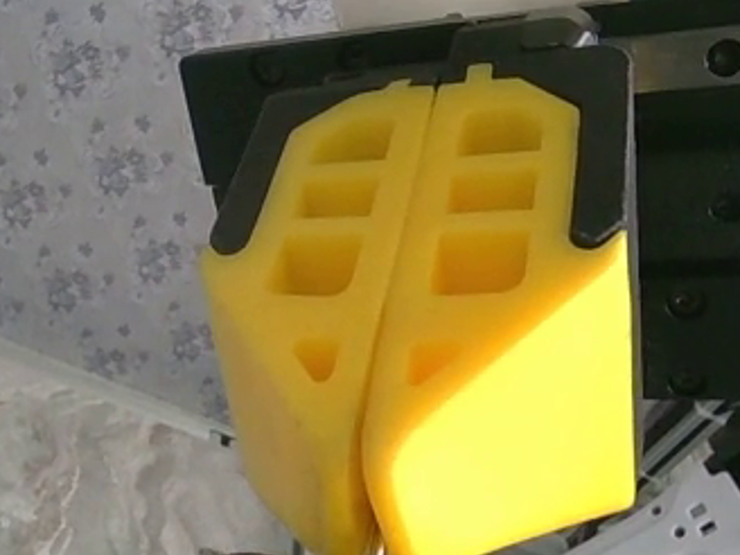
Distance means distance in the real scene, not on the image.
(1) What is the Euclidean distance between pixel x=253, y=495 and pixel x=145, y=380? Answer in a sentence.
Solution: It's about 16.1 cm.
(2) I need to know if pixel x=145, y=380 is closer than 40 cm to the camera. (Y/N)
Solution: N
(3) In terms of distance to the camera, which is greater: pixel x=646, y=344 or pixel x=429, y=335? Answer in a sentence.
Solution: Pixel x=646, y=344, it's more distant.
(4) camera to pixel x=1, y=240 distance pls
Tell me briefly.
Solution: Roughly 72.1 cm.
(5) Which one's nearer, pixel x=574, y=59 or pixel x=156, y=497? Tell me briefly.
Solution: Should be pixel x=574, y=59.
